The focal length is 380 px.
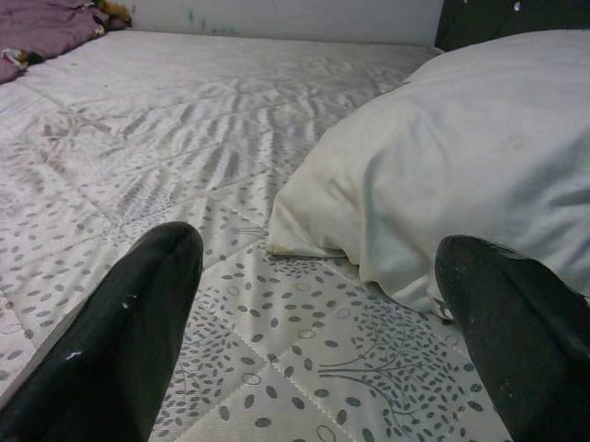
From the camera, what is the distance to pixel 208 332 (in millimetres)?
260

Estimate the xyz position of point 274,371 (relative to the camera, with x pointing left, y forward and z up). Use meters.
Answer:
(0.015, 0.239, -0.096)

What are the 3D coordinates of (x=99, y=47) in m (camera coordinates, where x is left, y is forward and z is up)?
(0.532, 1.002, 0.463)

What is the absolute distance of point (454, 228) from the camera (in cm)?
24.0

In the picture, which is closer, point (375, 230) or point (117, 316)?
point (117, 316)

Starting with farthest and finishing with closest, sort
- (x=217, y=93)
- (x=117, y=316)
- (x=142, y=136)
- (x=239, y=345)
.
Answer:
(x=217, y=93), (x=142, y=136), (x=239, y=345), (x=117, y=316)

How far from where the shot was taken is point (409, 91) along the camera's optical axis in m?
0.324

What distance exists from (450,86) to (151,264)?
302mm

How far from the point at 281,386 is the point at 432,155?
17.9 centimetres

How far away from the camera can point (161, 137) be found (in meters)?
0.538

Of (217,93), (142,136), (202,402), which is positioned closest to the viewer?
(202,402)

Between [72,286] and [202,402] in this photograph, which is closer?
[202,402]

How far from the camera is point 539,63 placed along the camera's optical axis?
0.979 feet

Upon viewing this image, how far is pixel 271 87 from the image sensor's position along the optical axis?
78.5 cm

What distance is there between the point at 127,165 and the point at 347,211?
1.013 ft

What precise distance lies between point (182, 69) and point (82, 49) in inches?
12.84

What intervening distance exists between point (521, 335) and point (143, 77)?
868 mm

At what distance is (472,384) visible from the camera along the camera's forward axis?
0.239 metres

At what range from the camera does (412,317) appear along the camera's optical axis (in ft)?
0.935

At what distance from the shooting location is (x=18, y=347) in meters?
0.244

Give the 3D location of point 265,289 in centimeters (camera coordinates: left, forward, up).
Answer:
(2.6, 29.8, -5.5)

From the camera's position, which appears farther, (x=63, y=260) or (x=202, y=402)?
(x=63, y=260)

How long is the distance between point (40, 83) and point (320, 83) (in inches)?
21.96
